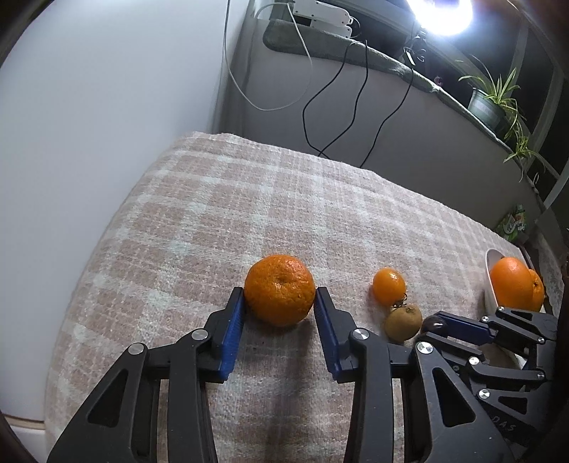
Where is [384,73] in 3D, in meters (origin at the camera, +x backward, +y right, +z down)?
(-0.350, 0.235, -0.367)

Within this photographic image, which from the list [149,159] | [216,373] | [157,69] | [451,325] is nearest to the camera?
[216,373]

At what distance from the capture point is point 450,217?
0.271 m

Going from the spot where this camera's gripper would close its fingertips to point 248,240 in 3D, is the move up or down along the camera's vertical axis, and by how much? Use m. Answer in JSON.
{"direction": "up", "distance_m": 0.032}

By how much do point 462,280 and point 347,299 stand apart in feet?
0.566

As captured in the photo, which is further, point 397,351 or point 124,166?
point 124,166

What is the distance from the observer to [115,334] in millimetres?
88

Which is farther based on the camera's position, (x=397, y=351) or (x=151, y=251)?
(x=151, y=251)

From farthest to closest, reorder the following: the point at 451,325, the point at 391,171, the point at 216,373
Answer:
1. the point at 391,171
2. the point at 451,325
3. the point at 216,373

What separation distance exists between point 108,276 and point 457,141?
30.44 inches

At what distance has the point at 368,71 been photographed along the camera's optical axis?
35.3cm

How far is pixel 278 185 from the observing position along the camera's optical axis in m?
0.203

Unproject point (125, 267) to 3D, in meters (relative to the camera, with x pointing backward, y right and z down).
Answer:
(-0.116, -0.101, 0.020)

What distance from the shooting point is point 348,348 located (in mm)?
74

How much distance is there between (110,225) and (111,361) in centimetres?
10.4

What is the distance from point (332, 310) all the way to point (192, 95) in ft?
1.047

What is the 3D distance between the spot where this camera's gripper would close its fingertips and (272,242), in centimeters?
4.2

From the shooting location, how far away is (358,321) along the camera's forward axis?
0.432 feet

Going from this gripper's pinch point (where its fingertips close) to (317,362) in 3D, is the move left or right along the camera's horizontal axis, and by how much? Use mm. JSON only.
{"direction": "right", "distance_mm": 21}

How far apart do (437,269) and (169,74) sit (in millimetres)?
356

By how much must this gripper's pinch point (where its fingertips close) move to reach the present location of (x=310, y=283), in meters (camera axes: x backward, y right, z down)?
(0.017, 0.016, -0.010)

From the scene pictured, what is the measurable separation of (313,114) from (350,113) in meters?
0.088

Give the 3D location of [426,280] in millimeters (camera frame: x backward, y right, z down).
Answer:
(-171, 139, 41)

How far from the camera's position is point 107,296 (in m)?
0.100

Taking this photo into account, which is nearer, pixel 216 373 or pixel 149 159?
pixel 216 373

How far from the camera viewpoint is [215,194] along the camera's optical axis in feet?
0.577

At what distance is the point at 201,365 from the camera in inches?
2.54
